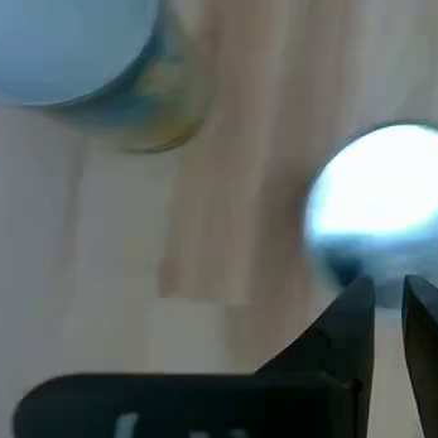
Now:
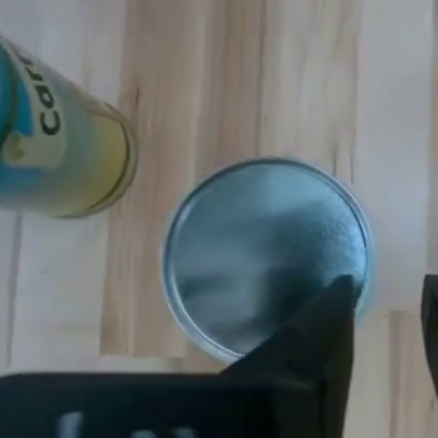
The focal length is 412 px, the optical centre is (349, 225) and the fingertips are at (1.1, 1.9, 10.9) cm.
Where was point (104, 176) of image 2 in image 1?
[189, 115]
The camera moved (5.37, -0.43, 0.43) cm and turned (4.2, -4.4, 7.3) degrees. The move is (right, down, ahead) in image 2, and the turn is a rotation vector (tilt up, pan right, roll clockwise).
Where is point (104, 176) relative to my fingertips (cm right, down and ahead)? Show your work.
In image 1: (189, 115)
Lens distortion: small
With the camera's turn undone = (189, 115) rotated by (-4.2, 4.4, -7.3) degrees = (216, 167)
Disparity in x = 216 - 104 = 112 px
Pixels from centre = 216 - 349 = -133 px
Depth = (focal length × move right - pixels from centre × move ahead) / disparity = (412 × 5.37 - (-133) × 0.43) / 112 = (2212.44 - (-57.19)) / 112 = 2269.63 / 112 = 20.3 cm
Right of the camera ≈ -12.2 cm
Down from the camera ≈ -2.5 cm
From the fingertips = (right, down, depth) - fingertips = (-12.2, -2.5, 20.3) - (1.1, 1.9, 10.9) = (-13.3, -4.4, 9.4) cm
Between the fingers? no
